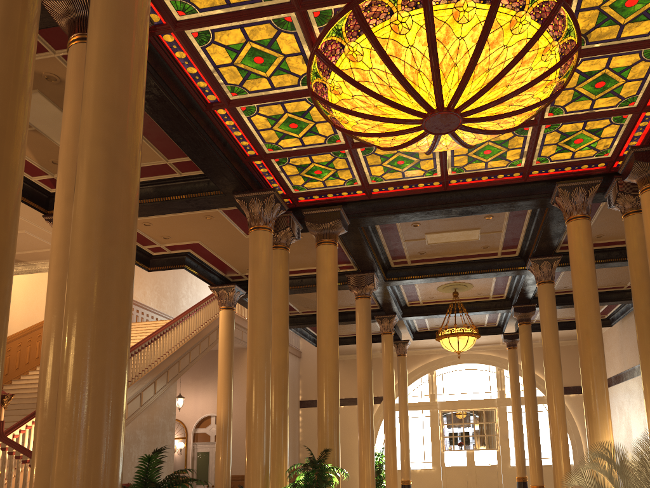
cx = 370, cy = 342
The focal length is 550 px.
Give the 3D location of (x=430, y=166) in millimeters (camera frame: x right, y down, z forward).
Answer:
(897, -2635, 8287)

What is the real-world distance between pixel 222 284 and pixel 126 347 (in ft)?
34.4

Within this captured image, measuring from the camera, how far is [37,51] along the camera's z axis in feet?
18.6

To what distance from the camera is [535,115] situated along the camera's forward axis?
690cm

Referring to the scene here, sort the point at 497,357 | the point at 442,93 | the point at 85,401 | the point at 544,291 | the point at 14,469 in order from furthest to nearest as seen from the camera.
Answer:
1. the point at 497,357
2. the point at 544,291
3. the point at 14,469
4. the point at 442,93
5. the point at 85,401

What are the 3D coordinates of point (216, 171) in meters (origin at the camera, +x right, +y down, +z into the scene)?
(-2.14, -2.36, 7.63)

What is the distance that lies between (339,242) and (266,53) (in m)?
5.47

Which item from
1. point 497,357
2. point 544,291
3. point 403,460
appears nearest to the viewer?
point 544,291

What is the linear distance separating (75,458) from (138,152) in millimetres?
1836

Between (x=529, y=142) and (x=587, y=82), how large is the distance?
1302 millimetres

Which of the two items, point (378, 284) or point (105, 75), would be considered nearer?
point (105, 75)

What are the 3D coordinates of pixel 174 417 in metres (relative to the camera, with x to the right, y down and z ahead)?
(-4.97, 1.92, 14.20)

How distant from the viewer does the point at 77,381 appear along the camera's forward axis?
2933 mm

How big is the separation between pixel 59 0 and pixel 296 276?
8.95 meters

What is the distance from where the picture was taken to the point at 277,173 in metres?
8.28

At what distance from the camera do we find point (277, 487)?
27.3ft

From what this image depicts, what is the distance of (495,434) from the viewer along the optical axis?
23.5m

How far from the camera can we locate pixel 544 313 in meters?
11.5

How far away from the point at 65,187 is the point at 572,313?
1677 cm

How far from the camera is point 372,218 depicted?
30.7 ft

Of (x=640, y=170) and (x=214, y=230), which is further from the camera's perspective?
(x=214, y=230)

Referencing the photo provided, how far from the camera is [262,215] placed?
8.25 metres
